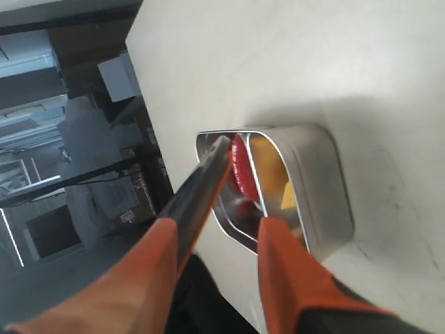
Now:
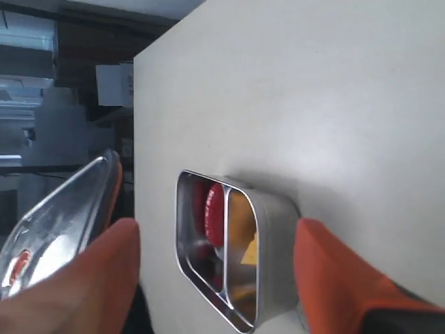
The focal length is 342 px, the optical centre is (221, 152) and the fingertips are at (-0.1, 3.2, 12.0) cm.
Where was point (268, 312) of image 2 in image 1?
[323, 249]
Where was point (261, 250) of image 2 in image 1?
[295, 187]
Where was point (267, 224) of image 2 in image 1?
[296, 158]
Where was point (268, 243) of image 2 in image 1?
[302, 178]
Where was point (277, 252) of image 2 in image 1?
[316, 185]
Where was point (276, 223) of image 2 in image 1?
[306, 154]
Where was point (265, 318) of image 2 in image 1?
[321, 258]
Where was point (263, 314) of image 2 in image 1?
[318, 255]
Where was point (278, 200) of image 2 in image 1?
[303, 129]
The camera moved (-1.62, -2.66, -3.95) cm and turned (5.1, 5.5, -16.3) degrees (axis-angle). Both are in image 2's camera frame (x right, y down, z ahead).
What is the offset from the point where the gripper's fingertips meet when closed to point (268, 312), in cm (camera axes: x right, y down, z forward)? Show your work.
Same point in image 1: (323, 249)
Lens distortion: small
Without the rotation = (323, 249) rotated by (-5.1, -5.5, 16.3) degrees = (256, 301)
Parallax in x = 256 - 268 = -12 px
Pixels from centre = 256 - 221 = 35 px
Depth = (focal length * move right - pixels from centre * move ahead) / parallax = (342 * (-1.62) - 35 * (-3.95)) / (-12) = (-554.04 - (-138.25)) / (-12) = -415.79 / (-12) = 34.6 cm
Right of the camera ≈ 4.7 cm
Down from the camera ≈ 16.0 cm
Offset = (right, down, depth) - fingertips = (4.7, 16.0, 34.6) - (-0.1, 3.2, 12.0) = (4.8, 12.8, 22.6) cm
Is that point where the fingertips would close? no
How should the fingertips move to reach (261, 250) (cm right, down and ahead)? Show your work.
Same point in image 1: (295, 187)
Lens distortion: small
Without the rotation = (295, 187) rotated by (-5.1, -5.5, 16.3) degrees = (245, 232)
Parallax in y = 232 - 250 = -18 px
Pixels from centre = 232 - 152 = 80 px
Depth = (focal length * move down - pixels from centre * move ahead) / parallax = (342 * (-2.66) - 80 * (-3.95)) / (-18) = (-909.72 - (-316)) / (-18) = -593.72 / (-18) = 33.0 cm
Right of the camera = (x - centre x) * depth / focal length = (261 - 221) * 33.0 / 342 = 3.9 cm
Down from the camera = (y - centre y) * depth / focal length = (250 - 152) * 33.0 / 342 = 9.5 cm
Offset = (right, down, depth) - fingertips = (3.9, 9.5, 33.0) - (-0.1, 3.2, 12.0) = (4.0, 6.3, 21.0) cm
Is that point where the fingertips would close? no
